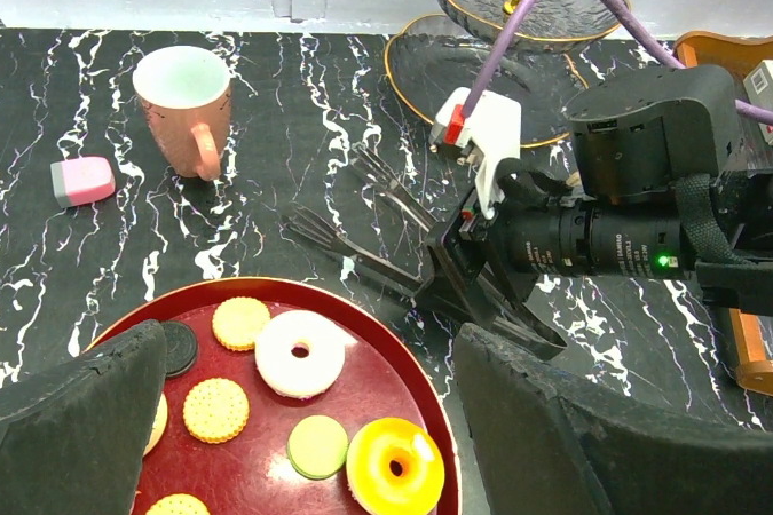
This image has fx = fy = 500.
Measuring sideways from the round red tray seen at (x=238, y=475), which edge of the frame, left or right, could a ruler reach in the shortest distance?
Left.

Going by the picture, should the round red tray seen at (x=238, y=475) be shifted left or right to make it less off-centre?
Right.

